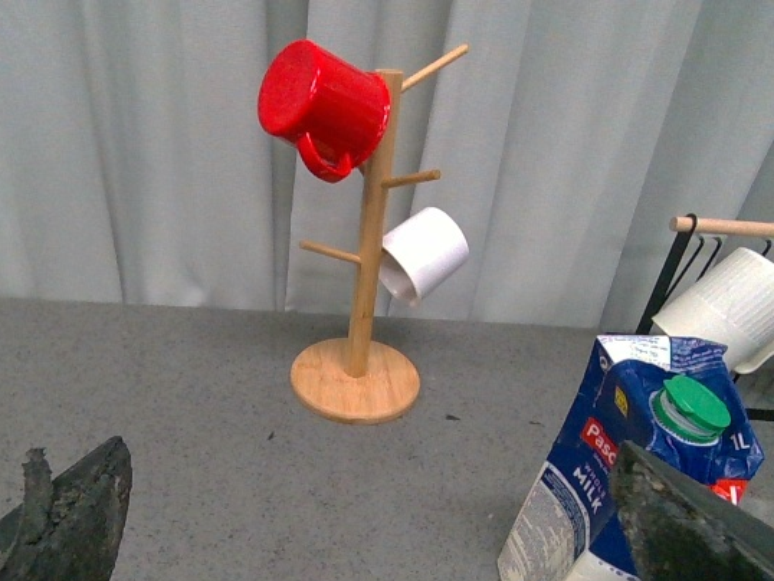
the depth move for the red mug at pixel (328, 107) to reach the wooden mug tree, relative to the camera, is farther
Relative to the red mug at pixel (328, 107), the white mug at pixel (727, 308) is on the right in the image.
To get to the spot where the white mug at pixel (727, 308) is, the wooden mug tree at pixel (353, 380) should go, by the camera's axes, 32 cm right, 7 cm up and 6 cm back.
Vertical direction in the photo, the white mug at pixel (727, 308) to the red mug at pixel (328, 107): up.
